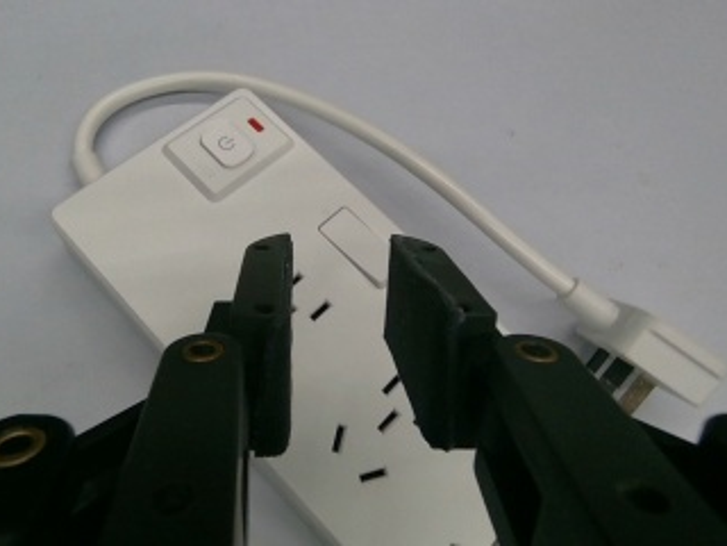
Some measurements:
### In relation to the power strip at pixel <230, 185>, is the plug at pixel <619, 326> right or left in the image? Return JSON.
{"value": "right"}

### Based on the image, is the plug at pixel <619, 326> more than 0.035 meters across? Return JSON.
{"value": false}

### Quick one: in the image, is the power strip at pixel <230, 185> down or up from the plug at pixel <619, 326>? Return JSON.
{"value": "up"}

